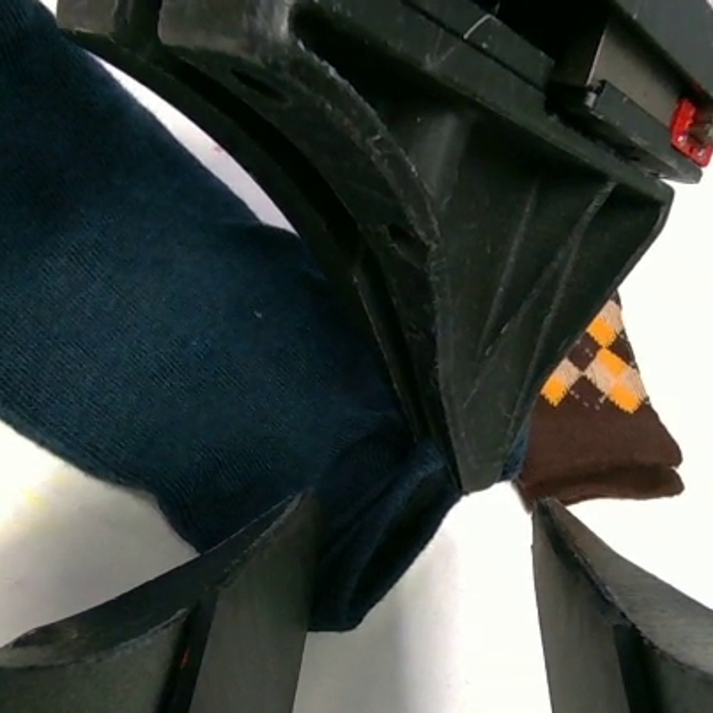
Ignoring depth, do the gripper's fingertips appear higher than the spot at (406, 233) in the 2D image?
No.

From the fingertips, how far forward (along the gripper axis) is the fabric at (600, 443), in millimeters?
Roughly 62 mm.

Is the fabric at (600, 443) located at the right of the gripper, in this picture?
Yes.

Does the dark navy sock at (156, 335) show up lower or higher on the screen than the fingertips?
Higher.

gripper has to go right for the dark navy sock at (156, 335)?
No.

